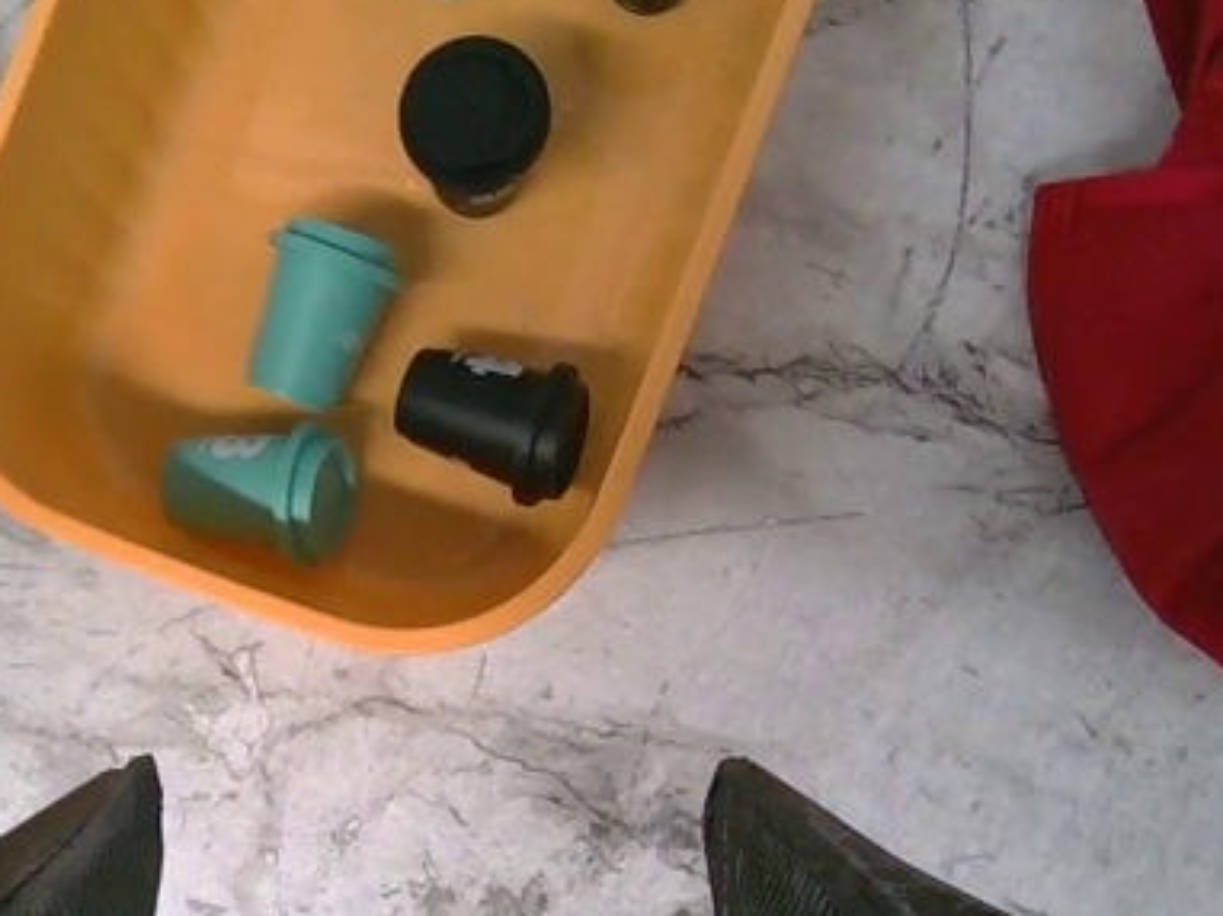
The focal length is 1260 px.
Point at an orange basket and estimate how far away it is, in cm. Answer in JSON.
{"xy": [200, 97], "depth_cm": 34.0}
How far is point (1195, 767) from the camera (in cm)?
31.7
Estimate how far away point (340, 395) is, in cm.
32.1
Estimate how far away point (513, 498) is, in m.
0.31
